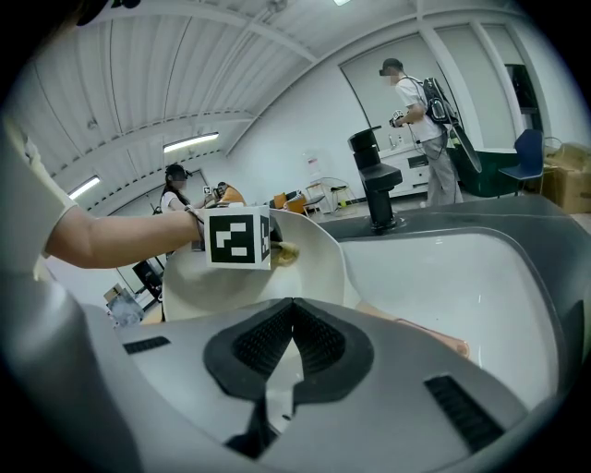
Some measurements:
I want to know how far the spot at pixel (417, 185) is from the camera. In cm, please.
Maybe 155.6 centimeters.
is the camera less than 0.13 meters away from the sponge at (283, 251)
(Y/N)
N
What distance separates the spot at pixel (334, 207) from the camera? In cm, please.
Its depth is about 279.2 centimeters.
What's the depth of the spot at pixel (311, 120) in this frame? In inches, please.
Somewhere near 91.4 inches.
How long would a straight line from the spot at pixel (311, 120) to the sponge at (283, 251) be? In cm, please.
I get 304.6 centimeters.
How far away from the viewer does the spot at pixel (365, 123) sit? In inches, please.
Close to 74.2 inches.
